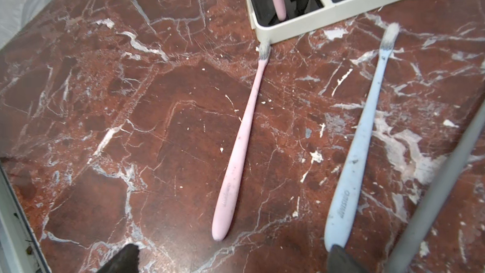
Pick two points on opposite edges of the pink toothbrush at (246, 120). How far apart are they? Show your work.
Actual size: about 17.7 cm
Opposite edges: (217, 240), (266, 41)
Size in the image = sqrt((266 - 217)^2 + (240 - 41)^2) = 205 px
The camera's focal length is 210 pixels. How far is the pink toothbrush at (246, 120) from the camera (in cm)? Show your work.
Distance from the camera = focal length * actual size / size in the image = 210 * 17.7 / 205 = 18.1 cm
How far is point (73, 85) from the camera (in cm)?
29.6
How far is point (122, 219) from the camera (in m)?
0.194
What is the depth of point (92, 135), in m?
0.247
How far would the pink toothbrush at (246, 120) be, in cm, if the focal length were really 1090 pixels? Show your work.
Distance from the camera = focal length * actual size / size in the image = 1090 * 17.7 / 205 = 94.1 cm
